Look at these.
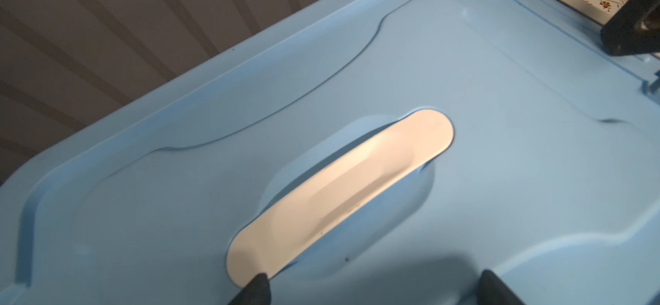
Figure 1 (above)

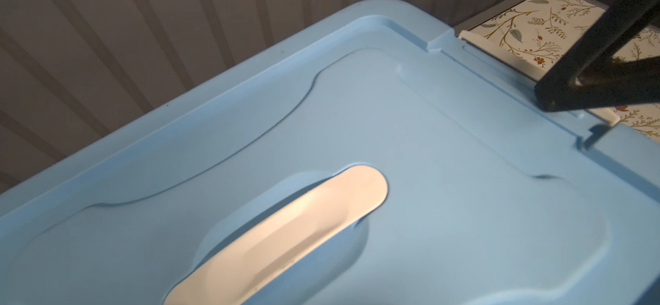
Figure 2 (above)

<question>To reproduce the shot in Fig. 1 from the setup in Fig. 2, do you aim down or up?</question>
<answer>Down.</answer>
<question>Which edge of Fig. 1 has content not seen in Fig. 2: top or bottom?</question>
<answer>Bottom.</answer>
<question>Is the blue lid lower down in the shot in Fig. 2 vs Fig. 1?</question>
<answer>Yes.</answer>
